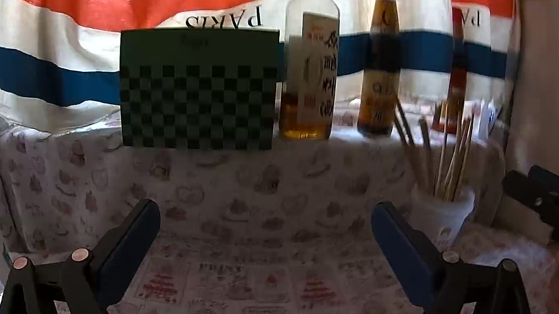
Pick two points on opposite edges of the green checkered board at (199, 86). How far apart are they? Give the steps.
Physical span ≈ 12.9 cm
Opposite edges: (197, 149), (201, 27)
Span in pixels = √((201 - 197)² + (149 - 27)²) = 122 px
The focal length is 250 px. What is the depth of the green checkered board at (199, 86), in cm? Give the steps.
Distance = focal length × physical span / span in pixels = 250 × 12.9 / 122 = 26.4 cm
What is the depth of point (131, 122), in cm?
25.2
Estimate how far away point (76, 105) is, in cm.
29.6
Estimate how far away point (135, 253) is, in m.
0.08
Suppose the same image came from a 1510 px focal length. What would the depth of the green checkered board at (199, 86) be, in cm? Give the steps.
Distance = focal length × physical span / span in pixels = 1510 × 12.9 / 122 = 159.7 cm
